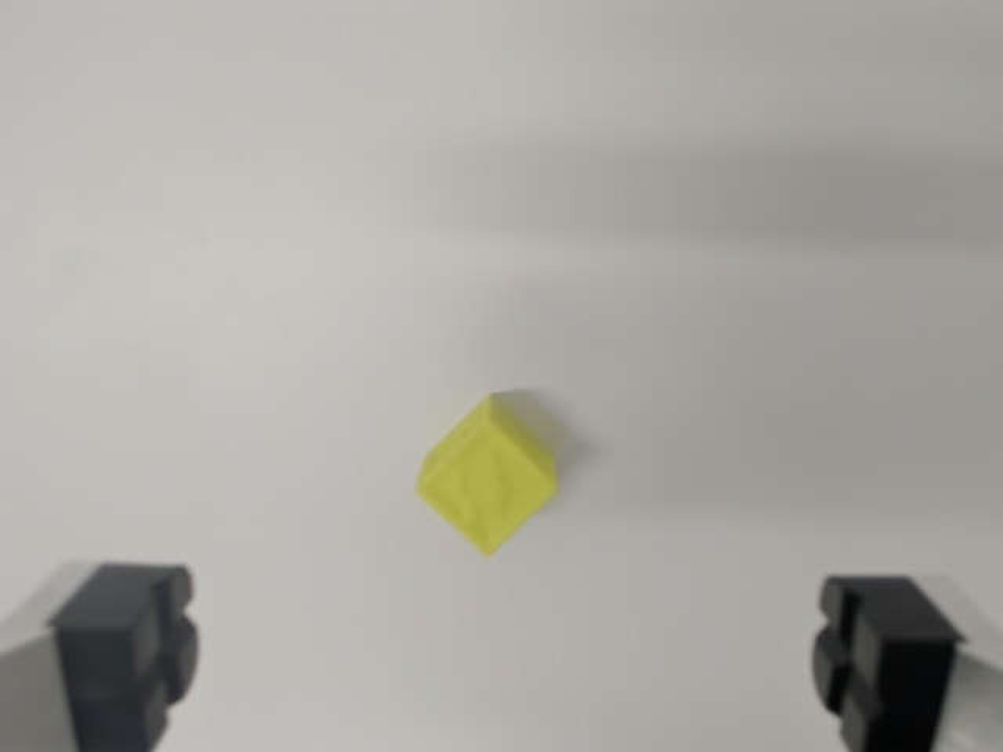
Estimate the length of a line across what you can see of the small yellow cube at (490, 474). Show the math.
Actual size ≈ 6.6 cm
Edge pixels: (447, 518), (533, 433)
Size in pixels = √((533 − 447)² + (518 − 433)²) = 121 px
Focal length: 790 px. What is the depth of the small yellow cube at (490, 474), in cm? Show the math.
Depth = focal length × actual size ÷ size in pixels = 790 × 6.6 ÷ 121 = 43.1 cm
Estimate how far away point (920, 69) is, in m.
0.409
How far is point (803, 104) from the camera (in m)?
0.412
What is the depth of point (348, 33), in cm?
40.1
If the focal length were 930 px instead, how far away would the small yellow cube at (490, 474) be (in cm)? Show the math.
Depth = focal length × actual size ÷ size in pixels = 930 × 6.6 ÷ 121 = 50.7 cm
